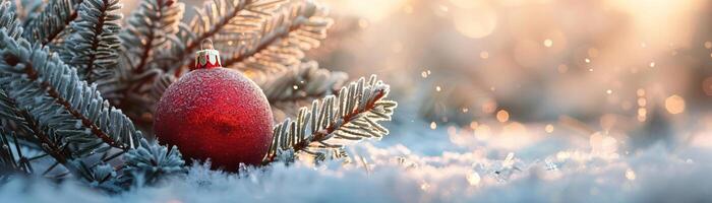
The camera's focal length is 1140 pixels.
Quick one: depth of the red christmas ball at (215, 116)?
(a) 66.6 centimetres (b) 46.8 centimetres
=> a
Say how much deeper the spot at (150, 1) sits than the spot at (39, 93).
(a) 67.6 centimetres (b) 33.1 centimetres (c) 16.2 centimetres
=> c
Please compute the straight-line distance between the spot at (39, 93) and the frosted fir branch at (336, 122).
(a) 17.2 centimetres (b) 10.2 centimetres
=> a
Identify the one closer to the camera: the spot at (308, 12) or the spot at (226, 86).
(a) the spot at (308, 12) (b) the spot at (226, 86)
=> b
If I drew a straight line from the spot at (226, 86) to the red christmas ball at (215, 116), how long would it be (centimeters)?
=> 1.9 centimetres
Could you tell me how far apart the spot at (308, 12) and the spot at (150, 1) really are?
(a) 11.3 centimetres (b) 41.9 centimetres (c) 27.1 centimetres (d) 17.5 centimetres
=> a
How far into the scene is the frosted fir branch at (336, 122), counting from the camera?
(a) 67.5 centimetres (b) 101.0 centimetres
=> a
